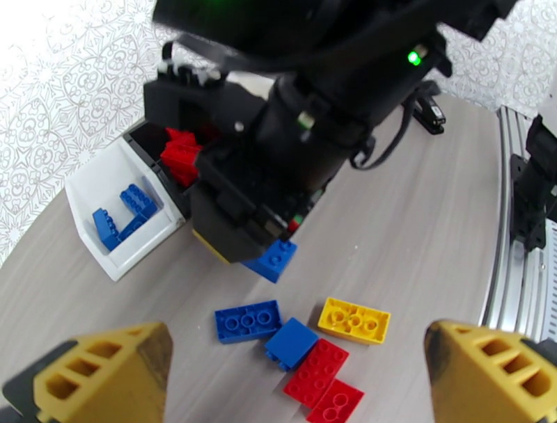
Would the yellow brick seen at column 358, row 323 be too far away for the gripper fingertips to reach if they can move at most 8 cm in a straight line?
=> yep
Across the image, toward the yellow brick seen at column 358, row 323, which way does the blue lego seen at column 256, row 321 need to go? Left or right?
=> right
